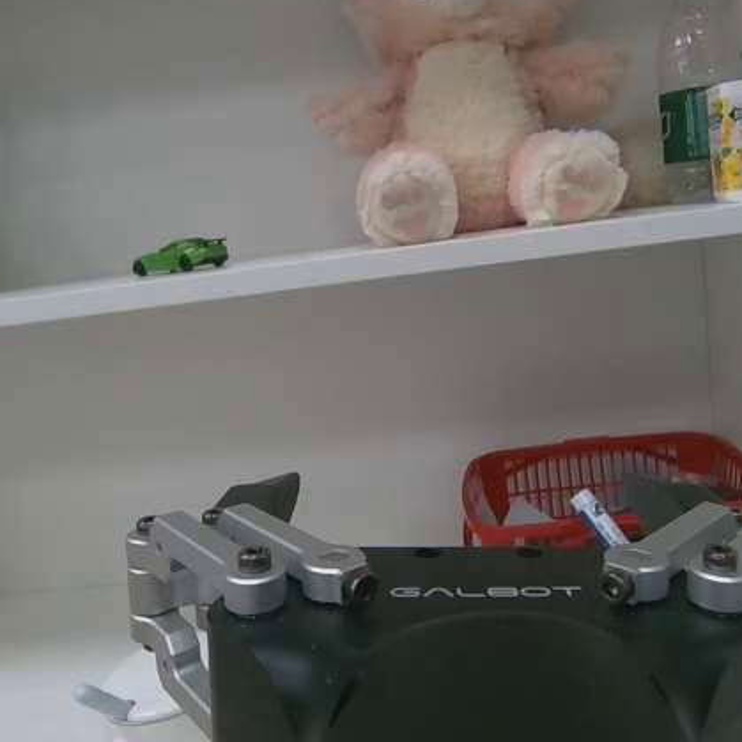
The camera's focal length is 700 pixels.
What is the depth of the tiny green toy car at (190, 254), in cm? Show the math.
True size ≈ 7.4 cm
Endpoints: (135, 262), (227, 249)
Size in pixels = √((227 - 135)² + (262 - 249)²) = 93 px
Distance = focal length · true size / size in pixels = 700 · 7.4 / 93 = 55.7 cm
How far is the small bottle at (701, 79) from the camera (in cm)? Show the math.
True size ≈ 4.7 cm
Endpoints: (659, 79), (725, 79)
Size in pixels = 725 - 659 = 66 px
Distance = focal length · true size / size in pixels = 700 · 4.7 / 66 = 49.8 cm
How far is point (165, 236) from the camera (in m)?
0.708
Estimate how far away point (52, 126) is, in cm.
69.6
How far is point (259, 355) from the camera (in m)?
0.722
